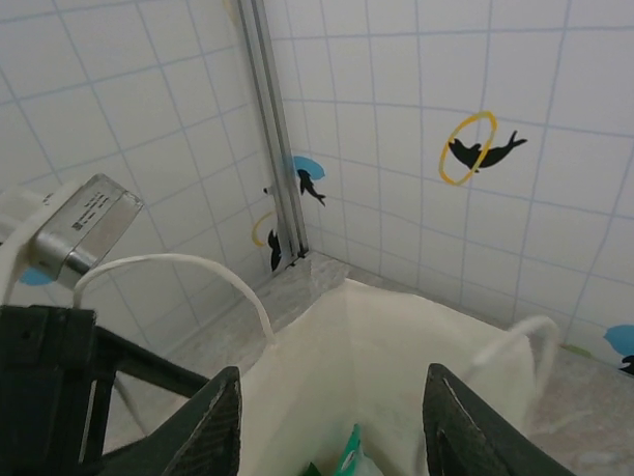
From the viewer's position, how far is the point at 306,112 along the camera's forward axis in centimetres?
64.1

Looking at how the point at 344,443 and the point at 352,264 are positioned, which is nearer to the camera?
the point at 344,443

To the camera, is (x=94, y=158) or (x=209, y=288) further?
(x=209, y=288)

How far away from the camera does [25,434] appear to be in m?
0.123

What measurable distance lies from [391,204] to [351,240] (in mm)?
127

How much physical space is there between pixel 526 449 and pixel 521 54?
44.7 cm

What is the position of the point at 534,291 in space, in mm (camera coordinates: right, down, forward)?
(288, 71, 528)

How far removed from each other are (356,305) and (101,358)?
157 millimetres

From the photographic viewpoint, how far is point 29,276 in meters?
0.486

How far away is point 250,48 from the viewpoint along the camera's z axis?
0.603 meters

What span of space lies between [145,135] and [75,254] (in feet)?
1.412

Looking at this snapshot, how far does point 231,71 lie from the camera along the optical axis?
613mm

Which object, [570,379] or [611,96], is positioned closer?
[611,96]

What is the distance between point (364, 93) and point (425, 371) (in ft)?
1.335

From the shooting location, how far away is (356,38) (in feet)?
1.697

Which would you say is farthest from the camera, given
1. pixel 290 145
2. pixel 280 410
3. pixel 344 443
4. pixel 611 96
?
pixel 290 145

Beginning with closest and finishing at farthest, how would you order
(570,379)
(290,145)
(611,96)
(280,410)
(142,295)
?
(280,410), (611,96), (570,379), (142,295), (290,145)

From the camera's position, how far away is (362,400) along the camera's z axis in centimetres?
32.1

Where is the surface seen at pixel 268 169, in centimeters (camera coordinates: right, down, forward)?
(-8.5, -12.1, 72.1)

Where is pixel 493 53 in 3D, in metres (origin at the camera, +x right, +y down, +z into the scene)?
(0.186, -0.195, 0.421)

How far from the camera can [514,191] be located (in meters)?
0.480

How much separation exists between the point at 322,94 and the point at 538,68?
29.6 centimetres

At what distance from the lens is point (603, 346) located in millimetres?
499
